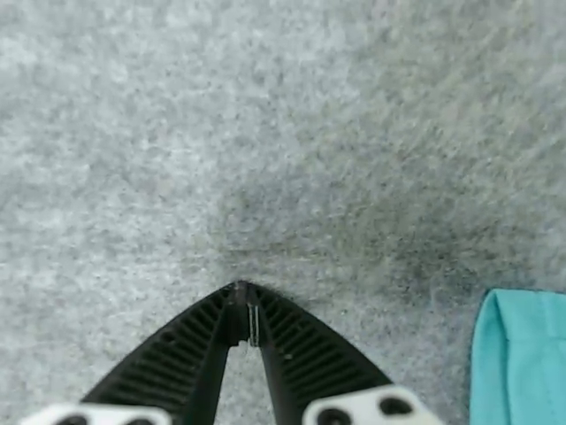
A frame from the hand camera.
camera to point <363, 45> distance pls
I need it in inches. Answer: 3.8 in
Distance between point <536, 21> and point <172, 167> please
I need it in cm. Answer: 9.5 cm
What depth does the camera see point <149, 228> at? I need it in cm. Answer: 11.3 cm
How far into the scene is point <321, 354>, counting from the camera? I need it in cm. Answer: 9.0 cm
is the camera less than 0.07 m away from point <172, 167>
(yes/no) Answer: no
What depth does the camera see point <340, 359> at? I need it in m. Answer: 0.089 m
